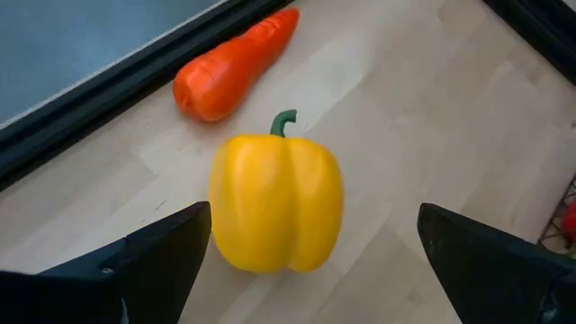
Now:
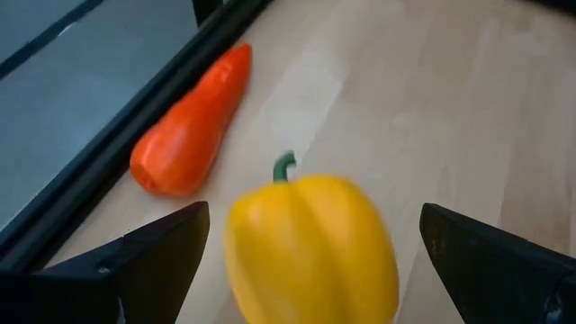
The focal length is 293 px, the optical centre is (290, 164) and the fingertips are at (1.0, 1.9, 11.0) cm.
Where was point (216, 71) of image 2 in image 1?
[265, 26]
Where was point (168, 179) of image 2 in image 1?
[204, 102]
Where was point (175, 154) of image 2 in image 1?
[216, 83]
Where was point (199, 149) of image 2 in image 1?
[235, 86]
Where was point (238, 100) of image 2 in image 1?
[275, 56]
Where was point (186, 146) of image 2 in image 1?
[226, 79]
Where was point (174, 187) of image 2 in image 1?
[205, 111]
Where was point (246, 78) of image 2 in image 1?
[288, 39]
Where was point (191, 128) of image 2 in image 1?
[233, 65]
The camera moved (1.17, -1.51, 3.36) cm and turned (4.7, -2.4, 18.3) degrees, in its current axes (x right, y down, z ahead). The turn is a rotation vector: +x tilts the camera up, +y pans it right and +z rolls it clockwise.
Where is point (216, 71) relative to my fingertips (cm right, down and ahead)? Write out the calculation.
Match in image 1: (265, 26)
Lens distortion: small
Without the rotation = (265, 26) rotated by (-4.7, 2.4, -18.3) degrees = (241, 67)
Disparity in x = 241 - 216 = 25 px
Pixels from centre = 241 - 290 = -49 px
Depth = (focal length * move right - pixels from centre * move ahead) / disparity = (293 * 1.17 - (-49) * 3.36) / 25 = (342.81 - (-164.64)) / 25 = 507.45 / 25 = 20.3 cm
Right of the camera = (x - centre x) * depth / focal length = (216 - 290) * 20.3 / 293 = -5.1 cm
Down from the camera = (y - centre y) * depth / focal length = (71 - 164) * 20.3 / 293 = -6.4 cm
Offset = (right, down, depth) - fingertips = (-5.1, -6.4, 20.3) - (1.0, 1.9, 11.0) = (-6.1, -8.3, 9.3) cm
Between the fingers? no
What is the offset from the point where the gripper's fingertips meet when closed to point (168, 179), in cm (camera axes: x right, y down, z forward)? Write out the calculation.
Match in image 1: (204, 102)
Lens distortion: small
Without the rotation = (204, 102) rotated by (-4.7, 2.4, -18.3) degrees = (207, 154)
Disparity in x = 207 - 168 = 39 px
Pixels from centre = 207 - 290 = -83 px
Depth = (focal length * move right - pixels from centre * move ahead) / disparity = (293 * 1.17 - (-83) * 3.36) / 39 = (342.81 - (-278.88)) / 39 = 621.69 / 39 = 15.9 cm
Right of the camera = (x - centre x) * depth / focal length = (168 - 290) * 15.9 / 293 = -6.6 cm
Down from the camera = (y - centre y) * depth / focal length = (179 - 164) * 15.9 / 293 = 0.8 cm
Offset = (right, down, depth) - fingertips = (-6.6, 0.8, 15.9) - (1.0, 1.9, 11.0) = (-7.6, -1.1, 4.9) cm
Between the fingers? no
